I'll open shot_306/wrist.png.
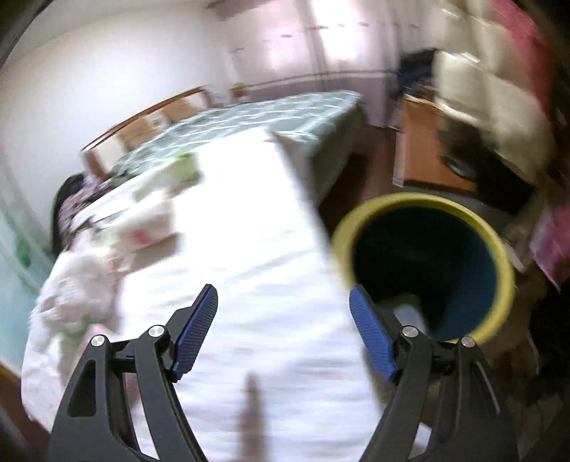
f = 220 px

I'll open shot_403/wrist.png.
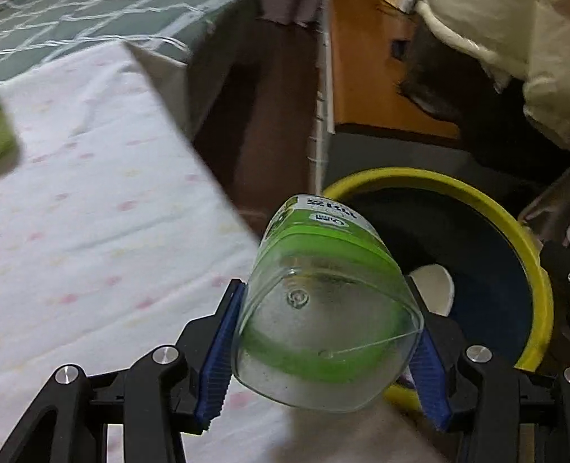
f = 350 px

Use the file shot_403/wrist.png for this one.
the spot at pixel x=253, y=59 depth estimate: 83.1 inches
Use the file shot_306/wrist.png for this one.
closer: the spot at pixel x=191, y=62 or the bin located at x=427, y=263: the bin located at x=427, y=263
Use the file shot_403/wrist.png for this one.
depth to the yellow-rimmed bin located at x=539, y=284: 9.8 inches
